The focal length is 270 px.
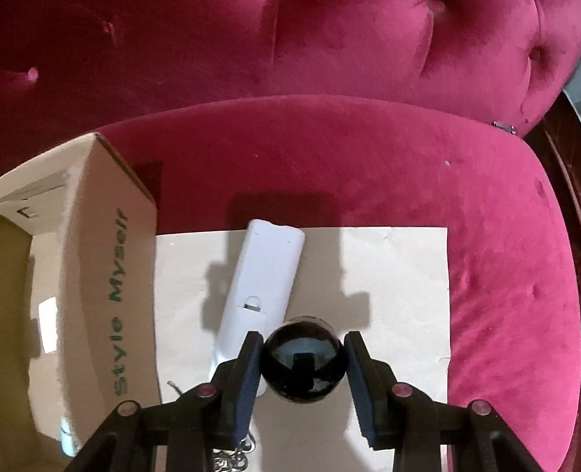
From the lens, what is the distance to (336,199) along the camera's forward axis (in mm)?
240

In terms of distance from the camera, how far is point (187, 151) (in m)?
0.27

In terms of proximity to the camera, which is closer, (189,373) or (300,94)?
(189,373)

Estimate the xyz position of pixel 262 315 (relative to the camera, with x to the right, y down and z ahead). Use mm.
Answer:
(-21, 57, 189)

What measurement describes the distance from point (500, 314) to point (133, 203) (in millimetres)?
353

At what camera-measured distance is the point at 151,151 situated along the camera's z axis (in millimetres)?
269

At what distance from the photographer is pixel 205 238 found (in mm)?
227

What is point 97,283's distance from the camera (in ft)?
0.43

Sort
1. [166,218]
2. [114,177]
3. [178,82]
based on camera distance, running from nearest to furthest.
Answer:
[114,177], [166,218], [178,82]

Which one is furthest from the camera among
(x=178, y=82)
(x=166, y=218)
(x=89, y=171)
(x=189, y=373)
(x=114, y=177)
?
(x=178, y=82)

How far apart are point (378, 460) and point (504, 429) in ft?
0.59

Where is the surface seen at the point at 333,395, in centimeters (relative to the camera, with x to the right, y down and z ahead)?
(3.3, 12.5, 18.4)

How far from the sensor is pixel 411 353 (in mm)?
193

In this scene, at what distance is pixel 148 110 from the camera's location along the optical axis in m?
0.30

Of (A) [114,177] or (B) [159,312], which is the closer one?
(A) [114,177]

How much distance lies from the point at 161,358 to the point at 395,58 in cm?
39.7

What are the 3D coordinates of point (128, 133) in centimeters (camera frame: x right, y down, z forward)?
(-21.0, -13.9, 28.8)

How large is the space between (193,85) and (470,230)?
0.35 meters

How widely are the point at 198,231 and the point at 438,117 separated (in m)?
0.32

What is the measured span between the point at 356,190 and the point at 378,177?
1.13 inches

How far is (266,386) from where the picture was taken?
18.2 centimetres

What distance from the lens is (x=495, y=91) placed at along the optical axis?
0.858 ft

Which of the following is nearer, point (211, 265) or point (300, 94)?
point (211, 265)
